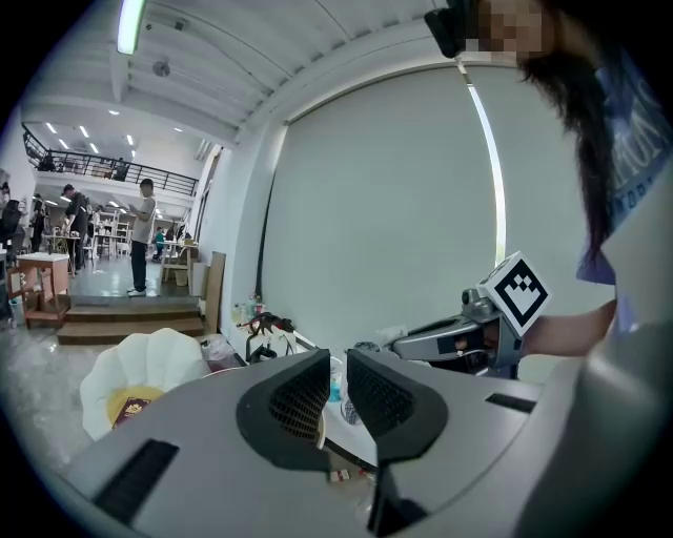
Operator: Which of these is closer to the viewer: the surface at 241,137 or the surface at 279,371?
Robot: the surface at 279,371
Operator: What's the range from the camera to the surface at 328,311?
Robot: 94.9 cm
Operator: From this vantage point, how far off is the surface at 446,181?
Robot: 58.1 cm
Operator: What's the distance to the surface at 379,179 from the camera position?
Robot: 77.5 cm
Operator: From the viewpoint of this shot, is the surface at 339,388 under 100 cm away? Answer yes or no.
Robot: yes
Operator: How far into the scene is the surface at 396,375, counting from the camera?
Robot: 6.9 cm
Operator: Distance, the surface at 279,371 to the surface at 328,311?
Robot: 89.4 cm
